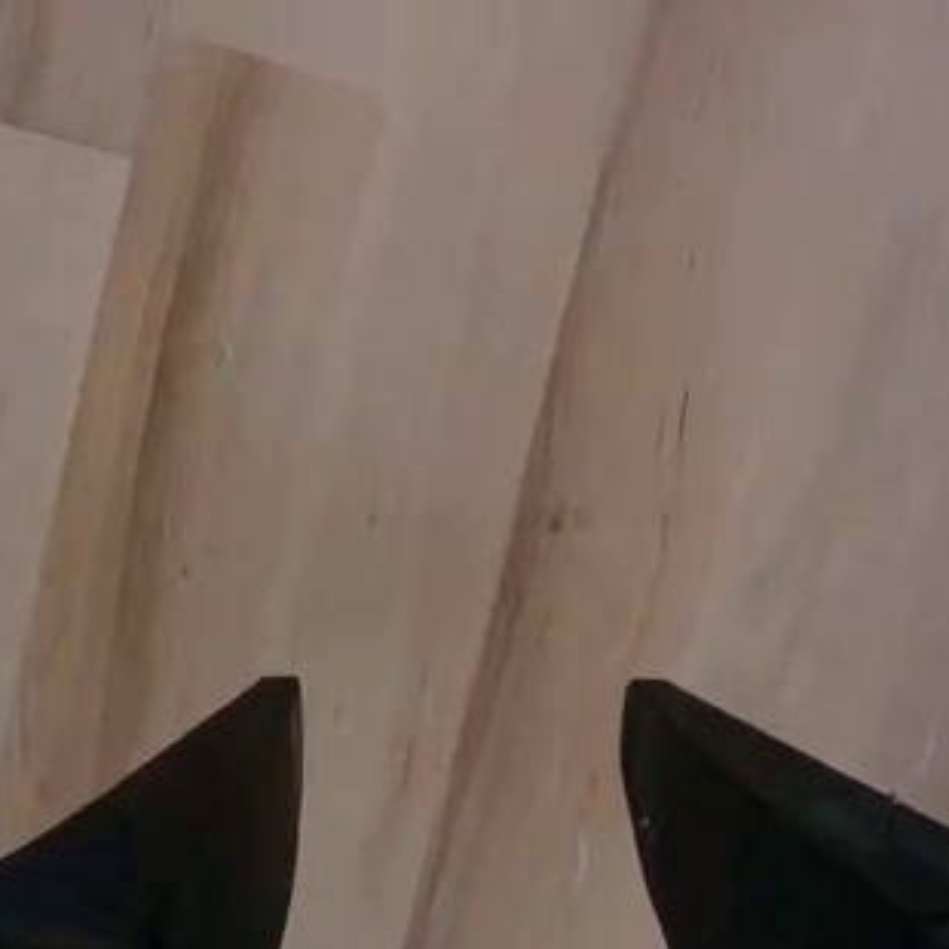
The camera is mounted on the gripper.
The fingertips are 4.0 in off the tabletop.
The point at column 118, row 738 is 0.0 in above the tabletop.
